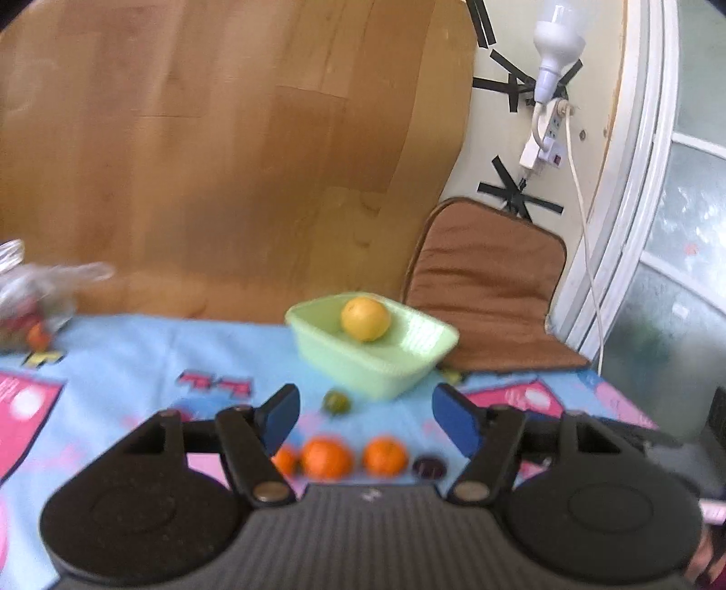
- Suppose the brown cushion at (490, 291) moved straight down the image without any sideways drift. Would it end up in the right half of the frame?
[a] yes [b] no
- [a] yes
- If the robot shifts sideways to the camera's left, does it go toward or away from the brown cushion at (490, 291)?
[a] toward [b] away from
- [b] away from
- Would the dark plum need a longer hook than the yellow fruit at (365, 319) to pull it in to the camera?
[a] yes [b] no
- [b] no
